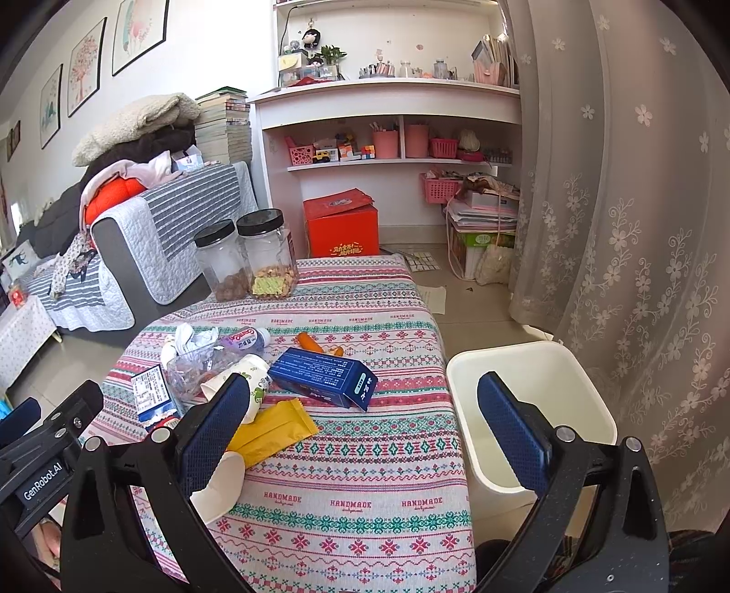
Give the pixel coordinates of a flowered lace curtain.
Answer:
(639, 227)

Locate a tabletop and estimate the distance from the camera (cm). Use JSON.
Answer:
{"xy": [365, 478], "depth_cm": 25.2}

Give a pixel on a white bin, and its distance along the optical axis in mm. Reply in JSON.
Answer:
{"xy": [547, 365], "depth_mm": 393}

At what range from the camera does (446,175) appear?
3.751ft

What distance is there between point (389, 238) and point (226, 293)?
991mm

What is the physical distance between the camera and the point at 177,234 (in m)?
0.70

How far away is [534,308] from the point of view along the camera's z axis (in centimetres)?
73.2

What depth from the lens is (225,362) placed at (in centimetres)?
33.9

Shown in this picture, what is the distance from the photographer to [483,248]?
978 mm

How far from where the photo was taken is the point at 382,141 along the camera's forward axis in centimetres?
102.3

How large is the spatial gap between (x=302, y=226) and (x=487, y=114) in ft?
3.01

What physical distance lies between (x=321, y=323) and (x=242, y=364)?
176 mm

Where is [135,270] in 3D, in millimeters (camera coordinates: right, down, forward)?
(-602, -72, 554)

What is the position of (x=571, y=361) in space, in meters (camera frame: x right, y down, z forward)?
(0.327, 0.101, 0.350)

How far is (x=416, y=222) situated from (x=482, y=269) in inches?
19.31

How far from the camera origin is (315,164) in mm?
1065

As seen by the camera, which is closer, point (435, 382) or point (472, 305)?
point (435, 382)

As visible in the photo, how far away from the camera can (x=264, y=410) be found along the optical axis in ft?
1.05

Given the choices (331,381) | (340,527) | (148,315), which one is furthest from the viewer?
(148,315)

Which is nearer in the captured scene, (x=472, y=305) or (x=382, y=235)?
(x=472, y=305)
